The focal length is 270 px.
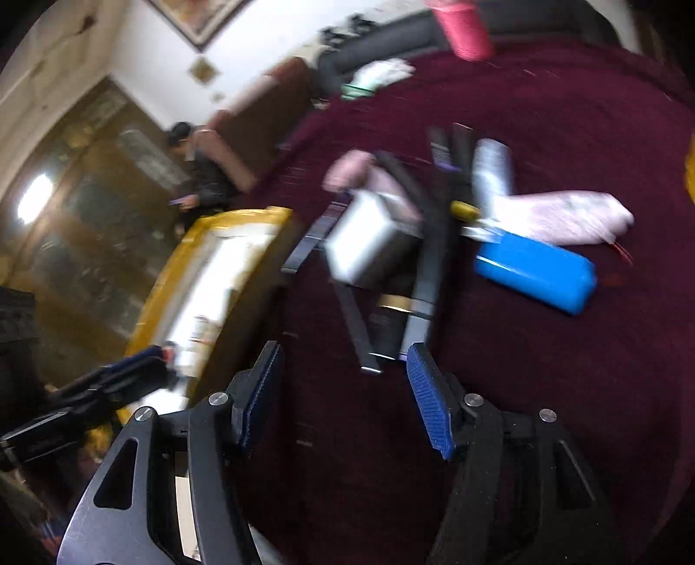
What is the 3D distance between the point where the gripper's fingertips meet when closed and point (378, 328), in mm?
49

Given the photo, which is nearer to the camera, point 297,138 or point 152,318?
point 152,318

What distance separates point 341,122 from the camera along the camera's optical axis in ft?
1.39

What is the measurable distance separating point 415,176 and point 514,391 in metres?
0.21

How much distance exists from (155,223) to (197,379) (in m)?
3.18

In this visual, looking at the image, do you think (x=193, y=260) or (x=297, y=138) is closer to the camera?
(x=193, y=260)

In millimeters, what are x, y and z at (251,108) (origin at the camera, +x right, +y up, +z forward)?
(-512, 965, 1178)

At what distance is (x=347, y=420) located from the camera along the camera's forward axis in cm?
15.2

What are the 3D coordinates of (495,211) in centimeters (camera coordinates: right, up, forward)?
(10.6, 5.1, 16.2)

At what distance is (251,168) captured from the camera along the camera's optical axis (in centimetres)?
128.7

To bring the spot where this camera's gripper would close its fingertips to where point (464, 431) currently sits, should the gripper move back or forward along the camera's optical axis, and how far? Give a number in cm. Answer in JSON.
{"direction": "back", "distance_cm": 6.4}

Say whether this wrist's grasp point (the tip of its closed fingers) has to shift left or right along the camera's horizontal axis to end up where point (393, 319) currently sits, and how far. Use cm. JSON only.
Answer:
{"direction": "right", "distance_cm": 2.8}

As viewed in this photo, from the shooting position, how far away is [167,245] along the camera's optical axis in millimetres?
2614

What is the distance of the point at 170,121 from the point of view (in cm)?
221.6

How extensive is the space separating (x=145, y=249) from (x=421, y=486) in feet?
10.70

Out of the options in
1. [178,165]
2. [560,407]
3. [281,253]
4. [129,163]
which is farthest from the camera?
[178,165]

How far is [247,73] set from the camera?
1.59m

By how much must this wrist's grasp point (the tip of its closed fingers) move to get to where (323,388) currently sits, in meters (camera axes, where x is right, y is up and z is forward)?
(-0.015, -0.034, 0.044)

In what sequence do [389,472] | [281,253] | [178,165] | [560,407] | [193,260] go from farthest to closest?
[178,165] → [193,260] → [281,253] → [389,472] → [560,407]

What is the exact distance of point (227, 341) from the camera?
0.21 m

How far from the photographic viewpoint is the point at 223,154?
1.19 metres

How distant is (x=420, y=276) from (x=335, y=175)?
0.16 m

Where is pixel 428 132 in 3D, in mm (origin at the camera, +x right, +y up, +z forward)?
(101, 182, 274)

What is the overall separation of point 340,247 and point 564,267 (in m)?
0.15

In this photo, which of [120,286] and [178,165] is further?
[178,165]

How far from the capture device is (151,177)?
2.35 metres

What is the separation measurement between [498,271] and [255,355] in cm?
20.2
